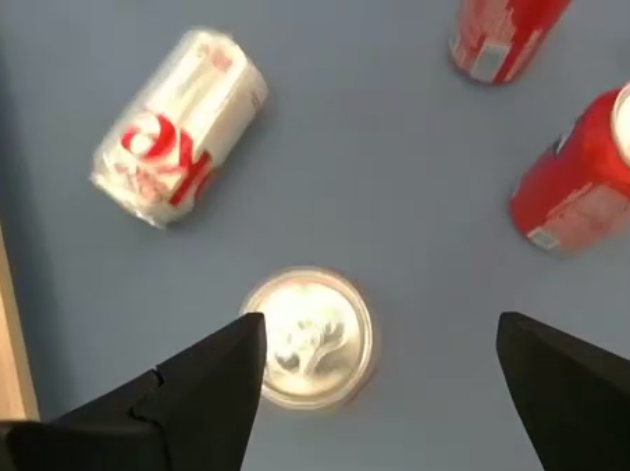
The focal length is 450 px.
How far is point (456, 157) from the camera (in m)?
0.329
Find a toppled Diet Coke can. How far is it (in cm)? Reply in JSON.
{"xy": [171, 139], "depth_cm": 25.8}
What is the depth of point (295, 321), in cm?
16.3
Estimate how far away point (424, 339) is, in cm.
29.2
